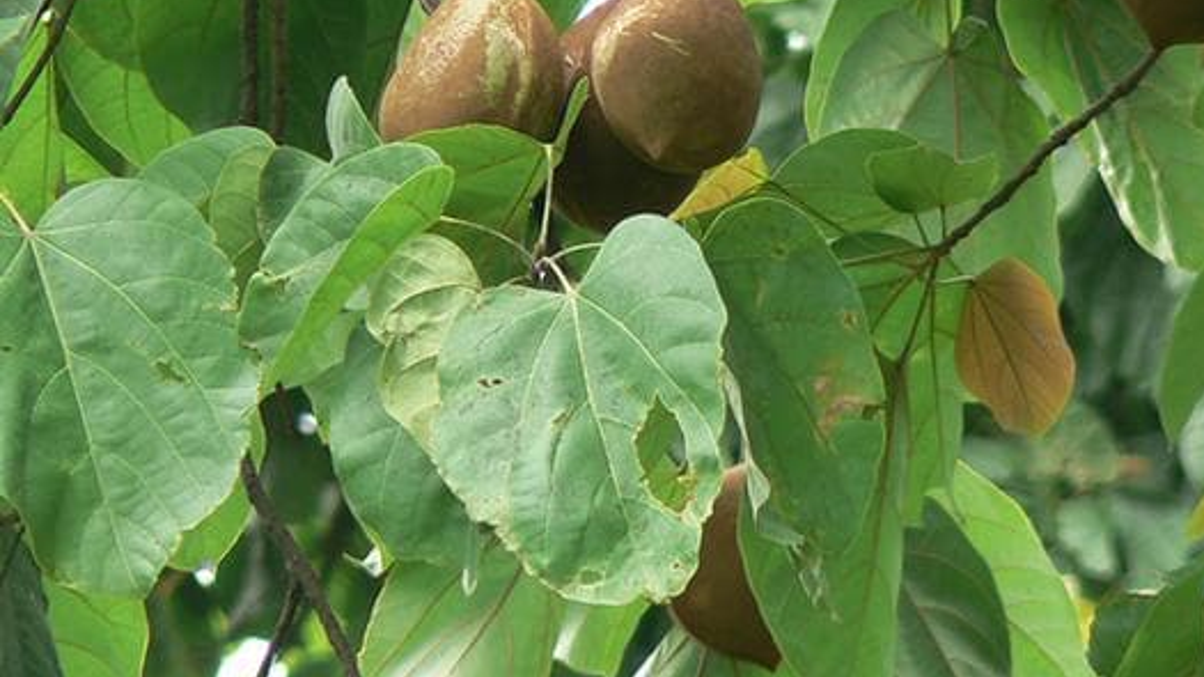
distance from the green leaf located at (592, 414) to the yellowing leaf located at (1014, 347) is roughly 40 cm
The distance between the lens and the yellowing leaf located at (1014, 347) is 140 cm.
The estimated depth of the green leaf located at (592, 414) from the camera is 101 cm.
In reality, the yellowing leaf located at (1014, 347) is 3 cm wide.
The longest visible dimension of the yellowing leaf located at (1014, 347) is 5 cm.
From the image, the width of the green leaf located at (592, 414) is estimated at 8 cm.
